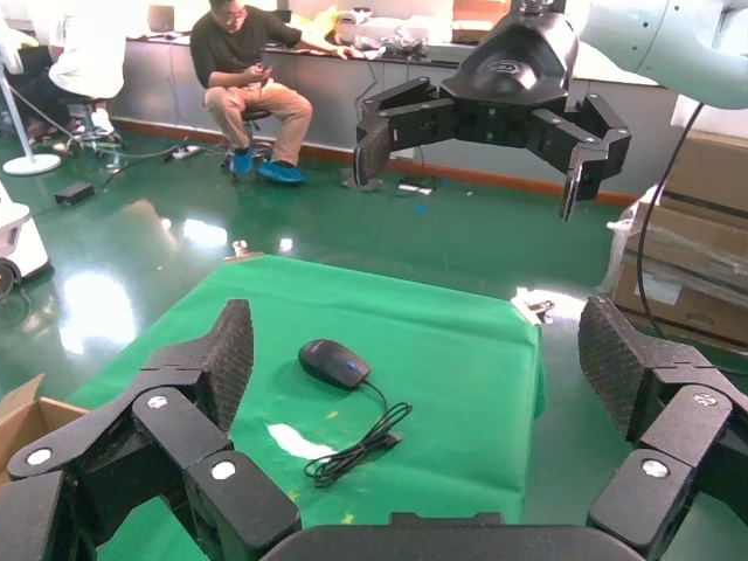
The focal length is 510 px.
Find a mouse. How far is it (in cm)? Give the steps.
Pixel: (331, 362)
Edge pixels: (302, 347), (363, 378)
Size in the image = √((363 - 302)² + (378 - 347)²) = 68 px
Physical size ≈ 9.7 cm
Distance = focal length · physical size / size in the image = 510 · 9.7 / 68 = 72.8 cm
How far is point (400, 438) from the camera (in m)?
0.622
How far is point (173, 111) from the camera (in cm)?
374.8
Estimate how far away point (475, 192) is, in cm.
317.6
